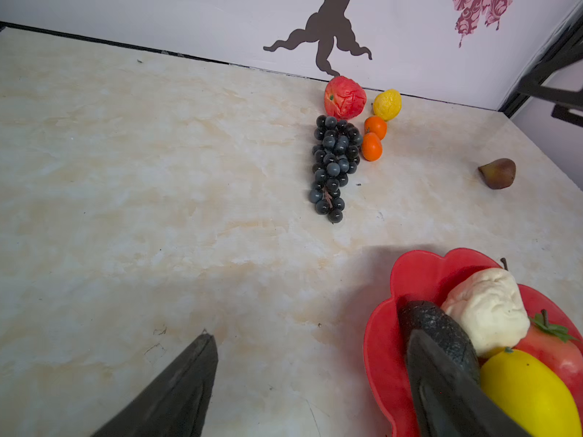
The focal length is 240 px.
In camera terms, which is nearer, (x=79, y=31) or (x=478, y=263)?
(x=478, y=263)

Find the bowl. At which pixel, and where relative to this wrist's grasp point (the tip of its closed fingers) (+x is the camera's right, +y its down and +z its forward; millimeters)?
(379, 341), offset (70, 53, 114)

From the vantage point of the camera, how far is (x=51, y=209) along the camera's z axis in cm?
26.2

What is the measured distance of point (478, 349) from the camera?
22.2 cm

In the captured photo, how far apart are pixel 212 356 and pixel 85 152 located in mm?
324

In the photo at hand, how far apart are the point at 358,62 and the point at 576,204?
550 millimetres

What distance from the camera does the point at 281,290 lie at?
0.259m

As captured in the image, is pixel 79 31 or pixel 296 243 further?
pixel 79 31

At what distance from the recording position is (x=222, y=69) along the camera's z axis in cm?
47.2

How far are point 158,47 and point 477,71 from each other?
2.537 ft

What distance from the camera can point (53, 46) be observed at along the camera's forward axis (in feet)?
1.328

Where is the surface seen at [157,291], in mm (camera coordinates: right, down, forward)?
(-122, 63, 238)

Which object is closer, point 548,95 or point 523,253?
point 548,95

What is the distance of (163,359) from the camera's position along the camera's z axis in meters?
0.211

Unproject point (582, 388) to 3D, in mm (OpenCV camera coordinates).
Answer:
(284, 156, 224)

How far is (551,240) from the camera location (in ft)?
1.276

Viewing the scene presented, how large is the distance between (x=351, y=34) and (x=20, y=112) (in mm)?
565

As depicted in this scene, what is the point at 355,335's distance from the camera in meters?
0.248
